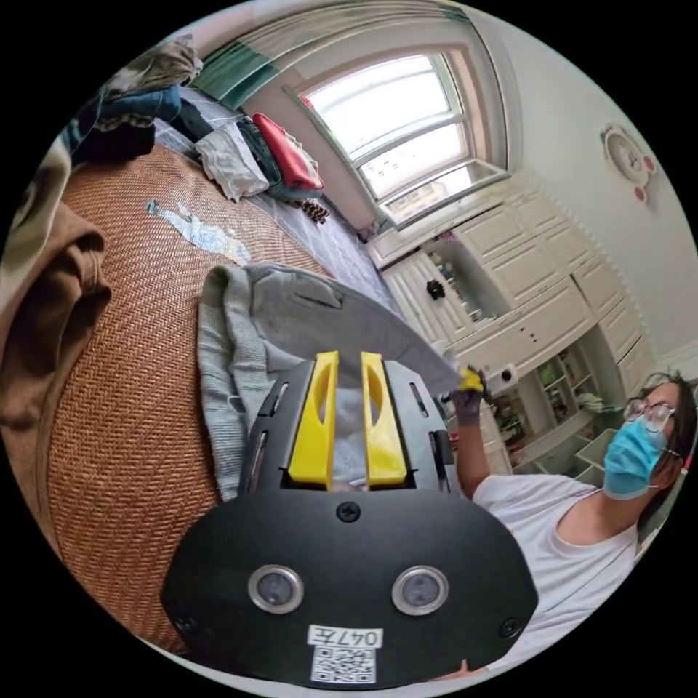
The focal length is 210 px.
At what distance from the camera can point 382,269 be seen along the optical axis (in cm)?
245.7

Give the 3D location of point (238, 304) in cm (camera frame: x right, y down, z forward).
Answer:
(-13.8, -6.1, 22.4)

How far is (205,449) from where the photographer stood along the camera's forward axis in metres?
0.141

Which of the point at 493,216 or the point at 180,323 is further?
the point at 493,216

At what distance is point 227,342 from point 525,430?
3.123 metres

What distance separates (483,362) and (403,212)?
7.352ft

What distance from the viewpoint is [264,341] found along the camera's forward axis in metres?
0.242

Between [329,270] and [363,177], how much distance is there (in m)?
2.379

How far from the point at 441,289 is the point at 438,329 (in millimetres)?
454

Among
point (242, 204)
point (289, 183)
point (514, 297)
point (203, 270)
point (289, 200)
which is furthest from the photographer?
point (514, 297)

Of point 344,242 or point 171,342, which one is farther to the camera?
point 344,242

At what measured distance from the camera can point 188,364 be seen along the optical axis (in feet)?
0.539

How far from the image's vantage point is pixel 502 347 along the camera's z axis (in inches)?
67.38

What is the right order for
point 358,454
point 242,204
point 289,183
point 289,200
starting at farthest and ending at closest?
1. point 289,200
2. point 289,183
3. point 242,204
4. point 358,454

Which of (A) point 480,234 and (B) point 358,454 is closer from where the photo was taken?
(B) point 358,454

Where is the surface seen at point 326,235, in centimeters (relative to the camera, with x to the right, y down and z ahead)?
(-15.6, -78.4, 121.2)

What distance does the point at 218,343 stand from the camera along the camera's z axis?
0.640 feet

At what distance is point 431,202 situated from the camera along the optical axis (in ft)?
7.371

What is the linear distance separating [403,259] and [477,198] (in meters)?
1.434

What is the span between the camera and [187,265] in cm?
20.7

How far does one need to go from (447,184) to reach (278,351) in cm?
348.2

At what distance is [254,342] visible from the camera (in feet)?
0.740

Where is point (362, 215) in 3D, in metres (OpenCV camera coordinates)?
(0.165, -1.922, 2.458)
